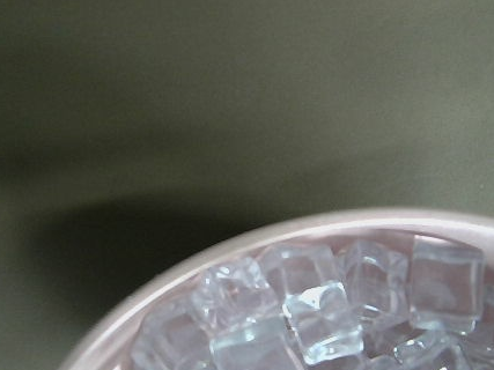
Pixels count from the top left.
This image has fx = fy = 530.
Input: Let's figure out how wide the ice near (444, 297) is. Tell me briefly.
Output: Width-wise, the ice near (444, 297) comes in at 2.2 centimetres.
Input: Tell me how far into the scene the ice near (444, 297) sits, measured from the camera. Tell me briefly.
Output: From where the picture was taken, the ice near (444, 297) is about 16.6 centimetres away.
